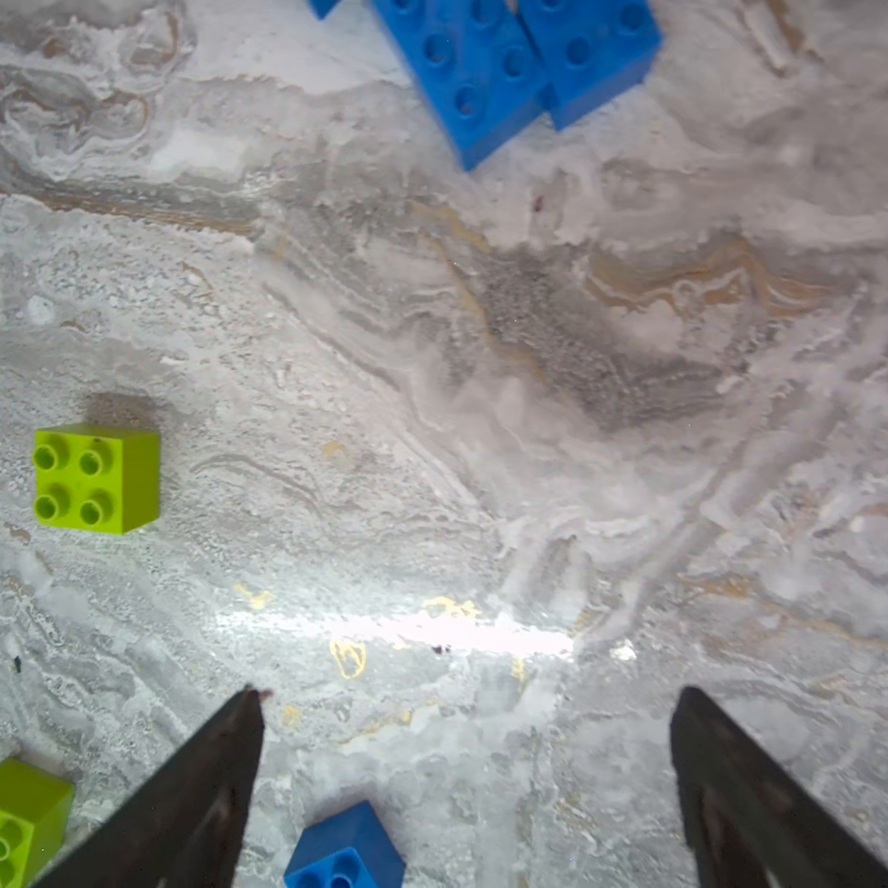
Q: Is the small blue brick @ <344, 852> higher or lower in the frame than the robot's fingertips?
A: lower
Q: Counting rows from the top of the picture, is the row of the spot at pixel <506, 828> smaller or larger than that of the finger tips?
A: larger
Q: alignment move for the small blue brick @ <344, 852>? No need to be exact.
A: left 4cm / down 12cm
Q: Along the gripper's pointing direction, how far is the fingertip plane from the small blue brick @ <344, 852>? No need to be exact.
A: 4cm
